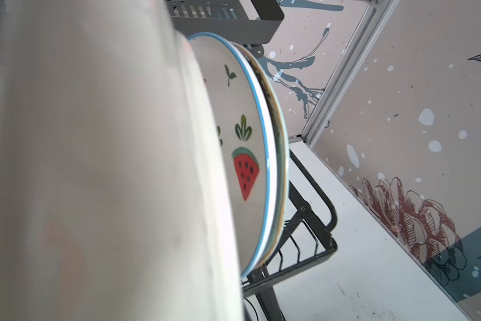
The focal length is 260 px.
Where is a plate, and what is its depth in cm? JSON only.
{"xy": [237, 98], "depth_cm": 18.7}
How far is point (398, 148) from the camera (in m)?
0.62
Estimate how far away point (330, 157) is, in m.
0.81
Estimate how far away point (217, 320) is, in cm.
7.8
